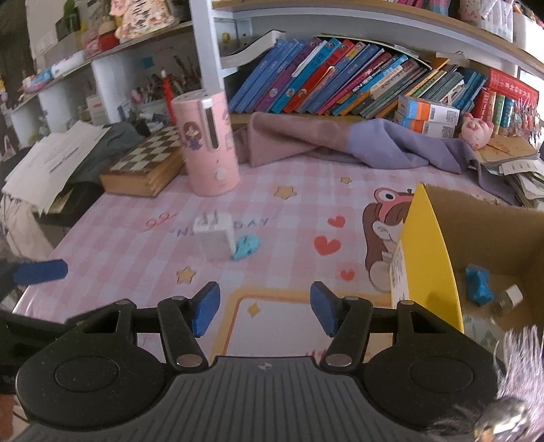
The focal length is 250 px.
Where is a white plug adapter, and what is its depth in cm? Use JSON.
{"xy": [215, 238], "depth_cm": 29.0}
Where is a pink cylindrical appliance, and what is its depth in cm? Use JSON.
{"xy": [207, 143], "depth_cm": 34.9}
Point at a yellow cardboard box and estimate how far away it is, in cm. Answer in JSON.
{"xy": [428, 245], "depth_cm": 17.0}
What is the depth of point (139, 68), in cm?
72.2
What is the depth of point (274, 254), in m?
0.314
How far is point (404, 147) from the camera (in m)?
0.443
